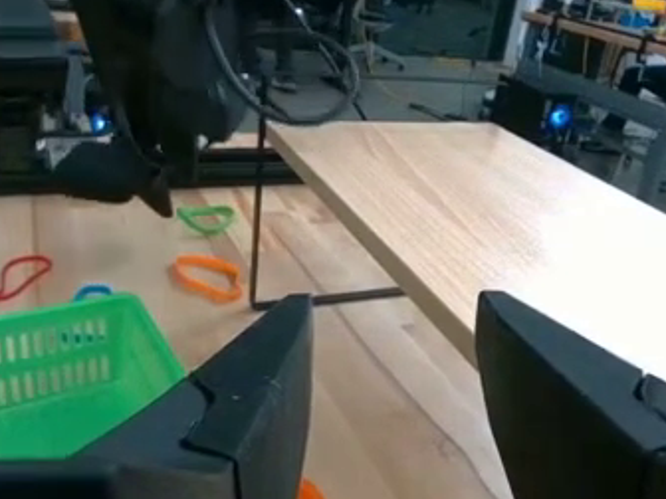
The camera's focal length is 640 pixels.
Prompt: i need the depth for the spot at 583,84
Response: Looks like 3164 millimeters.

Prompt: Guess how far the spot at 294,377 is from the lens.
Response: Looks like 84 millimeters.

Prompt: how far is the spot at 583,84 from the spot at 278,292 in real life
Response: ~3063 millimeters

Prompt: I want to know how far the spot at 20,393 is from the camera.
Response: 368 millimeters.

Prompt: How much extra distance from the camera does the spot at 641,131 have compared with the spot at 278,292?
Response: By about 2812 millimeters.

Prompt: distance from the spot at 20,393 to the spot at 641,131?
Response: They're about 3544 millimeters apart.

Prompt: Which one is closer up, the spot at 70,248 or the spot at 587,488?
Response: The spot at 587,488, I think.

Prompt: Based on this photo, what's the distance between the spot at 294,377 and the spot at 587,488?
Response: Approximately 37 millimeters.

